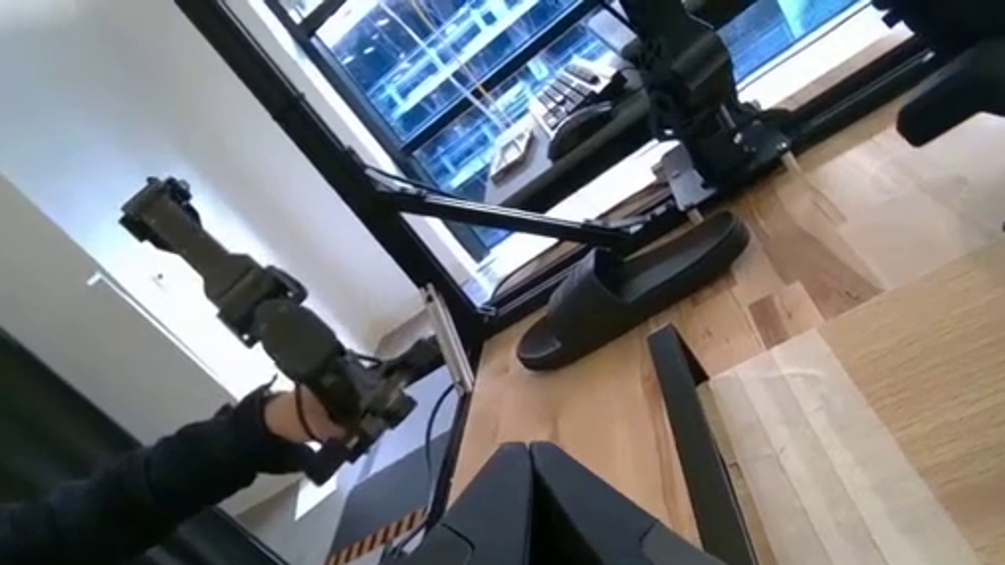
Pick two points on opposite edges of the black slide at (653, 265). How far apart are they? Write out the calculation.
Actual size: about 25.5 cm
Opposite edges: (520, 344), (733, 218)
Size in pixels = sqrt((733 - 520)^2 + (344 - 218)^2) = 247 px
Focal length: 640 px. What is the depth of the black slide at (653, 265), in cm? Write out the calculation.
Depth = focal length * actual size / size in pixels = 640 * 25.5 / 247 = 66.1 cm
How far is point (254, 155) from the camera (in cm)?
326.0
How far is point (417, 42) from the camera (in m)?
3.363
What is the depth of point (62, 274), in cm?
260.9
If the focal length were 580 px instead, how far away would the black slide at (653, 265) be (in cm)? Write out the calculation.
Depth = focal length * actual size / size in pixels = 580 * 25.5 / 247 = 59.9 cm
